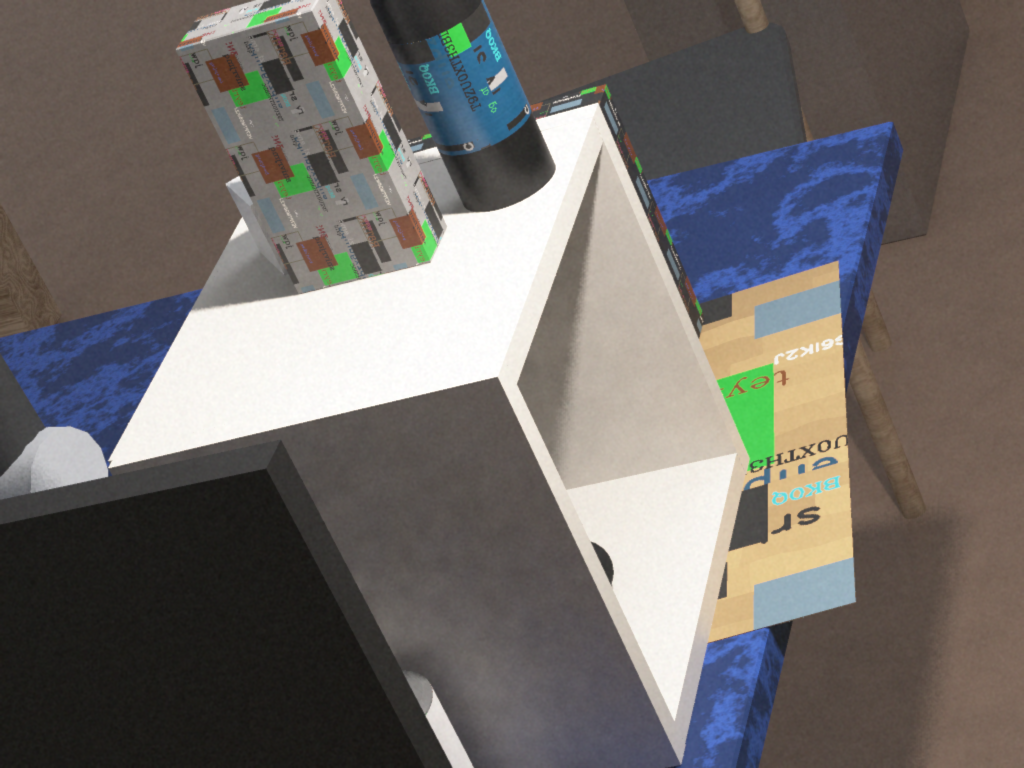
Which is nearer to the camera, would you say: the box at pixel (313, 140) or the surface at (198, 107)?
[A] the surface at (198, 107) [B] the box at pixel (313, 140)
B
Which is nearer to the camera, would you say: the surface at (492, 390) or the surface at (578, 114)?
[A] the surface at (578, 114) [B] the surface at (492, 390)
B
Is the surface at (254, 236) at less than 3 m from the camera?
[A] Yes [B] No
A
